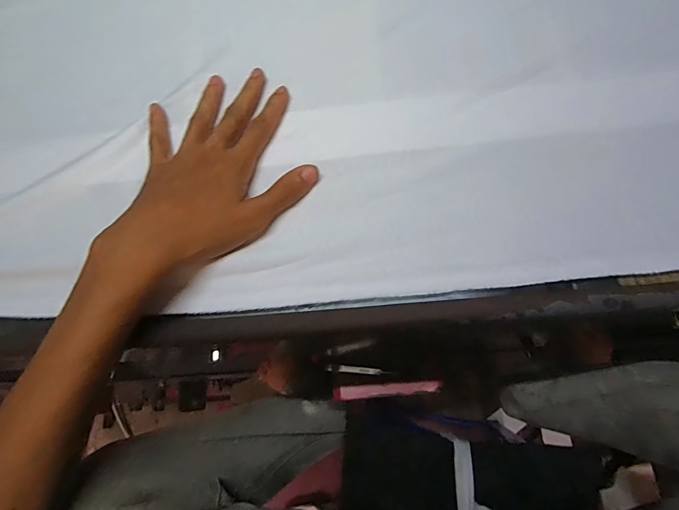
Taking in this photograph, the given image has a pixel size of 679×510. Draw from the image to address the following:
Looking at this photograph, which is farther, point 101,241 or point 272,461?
point 272,461

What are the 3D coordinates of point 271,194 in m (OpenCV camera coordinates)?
(-0.050, -0.044, 0.290)

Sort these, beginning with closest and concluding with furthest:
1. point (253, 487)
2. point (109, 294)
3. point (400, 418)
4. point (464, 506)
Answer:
point (109, 294), point (253, 487), point (464, 506), point (400, 418)

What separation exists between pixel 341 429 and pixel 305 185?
0.450 m

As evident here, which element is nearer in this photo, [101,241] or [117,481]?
[101,241]

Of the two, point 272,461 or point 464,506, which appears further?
point 464,506

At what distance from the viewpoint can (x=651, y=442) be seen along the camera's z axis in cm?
41.6

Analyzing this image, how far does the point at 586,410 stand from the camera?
481 millimetres

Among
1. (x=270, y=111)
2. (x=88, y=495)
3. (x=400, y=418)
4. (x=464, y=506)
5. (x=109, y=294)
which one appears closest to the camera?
(x=109, y=294)

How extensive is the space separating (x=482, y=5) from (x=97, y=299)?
716mm

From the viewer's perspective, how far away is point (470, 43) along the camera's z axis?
0.668m

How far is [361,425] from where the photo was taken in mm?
618

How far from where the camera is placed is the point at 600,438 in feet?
1.563

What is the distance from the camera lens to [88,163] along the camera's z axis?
34.0 centimetres

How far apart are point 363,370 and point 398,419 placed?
0.153 metres

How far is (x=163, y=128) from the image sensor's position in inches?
13.03

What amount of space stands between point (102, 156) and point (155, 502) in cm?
27.4

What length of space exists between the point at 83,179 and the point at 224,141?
0.130 meters

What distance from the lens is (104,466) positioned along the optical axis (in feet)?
0.950

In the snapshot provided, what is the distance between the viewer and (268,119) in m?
0.325

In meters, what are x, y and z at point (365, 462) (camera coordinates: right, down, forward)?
(0.040, 0.320, 0.598)

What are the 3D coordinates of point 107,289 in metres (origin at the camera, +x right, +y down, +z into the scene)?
(-0.138, 0.021, 0.238)

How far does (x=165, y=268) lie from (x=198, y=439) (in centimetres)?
19.9
